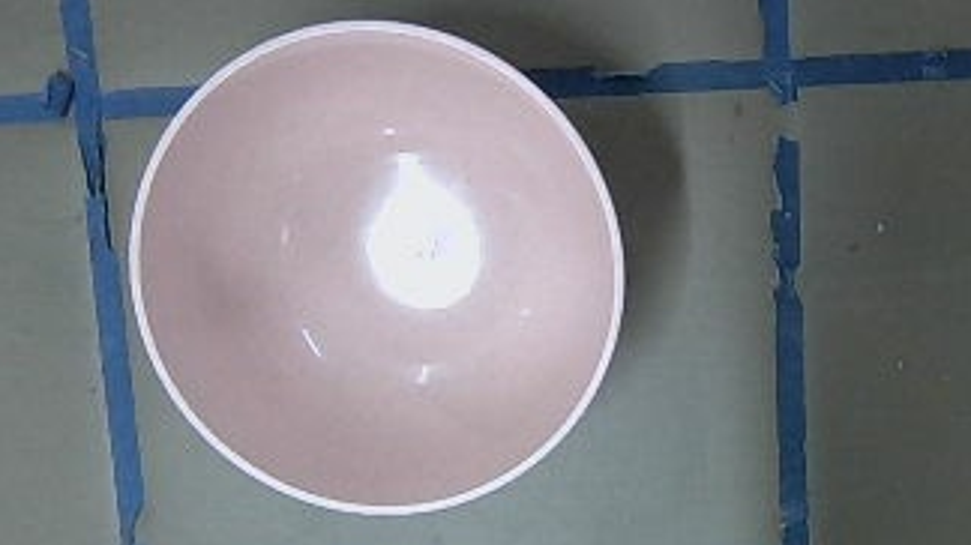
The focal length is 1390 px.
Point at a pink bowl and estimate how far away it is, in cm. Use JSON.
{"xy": [379, 250], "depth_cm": 47.9}
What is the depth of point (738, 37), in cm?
47.1
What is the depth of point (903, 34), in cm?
46.9
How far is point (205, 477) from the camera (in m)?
0.50
